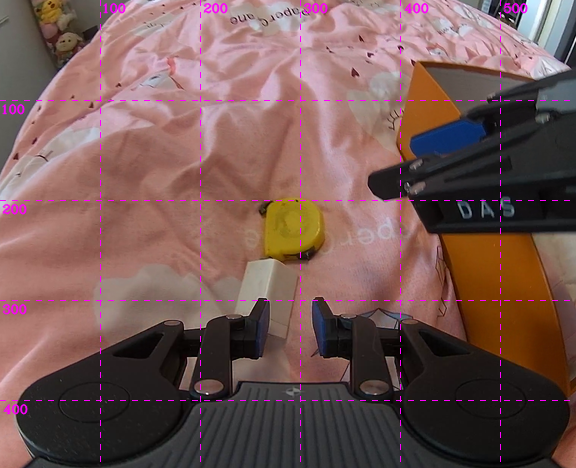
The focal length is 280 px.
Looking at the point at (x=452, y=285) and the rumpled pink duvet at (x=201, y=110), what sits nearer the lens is the point at (x=452, y=285).
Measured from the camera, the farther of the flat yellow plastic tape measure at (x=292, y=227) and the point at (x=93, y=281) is the flat yellow plastic tape measure at (x=292, y=227).
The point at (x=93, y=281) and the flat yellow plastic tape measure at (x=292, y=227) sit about 16.0cm from each other.
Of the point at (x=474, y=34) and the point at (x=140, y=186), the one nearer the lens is the point at (x=140, y=186).
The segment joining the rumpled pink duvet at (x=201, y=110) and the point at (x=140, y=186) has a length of 10.6cm.
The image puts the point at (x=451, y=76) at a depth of 22.4cm.
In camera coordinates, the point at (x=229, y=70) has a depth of 33.7cm.
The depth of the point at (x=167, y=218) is 21.7cm.
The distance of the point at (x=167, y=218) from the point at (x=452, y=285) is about 25.4cm.
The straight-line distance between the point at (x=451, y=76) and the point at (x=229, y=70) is 28.1cm.
